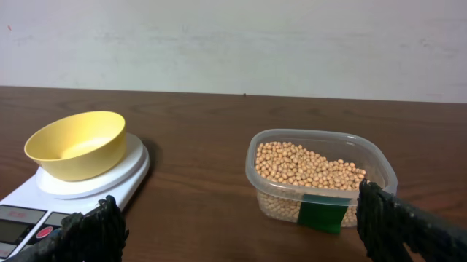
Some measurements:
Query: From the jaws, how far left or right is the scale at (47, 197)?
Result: Left by 9.2 in.
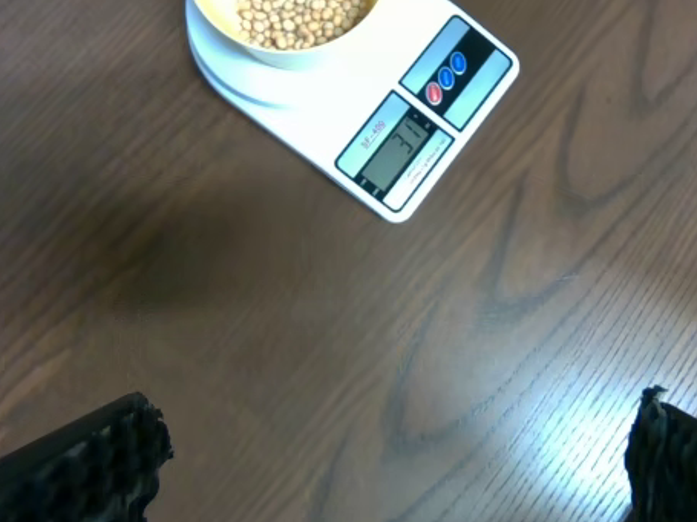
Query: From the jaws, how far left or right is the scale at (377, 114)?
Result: Left by 0.7 in.
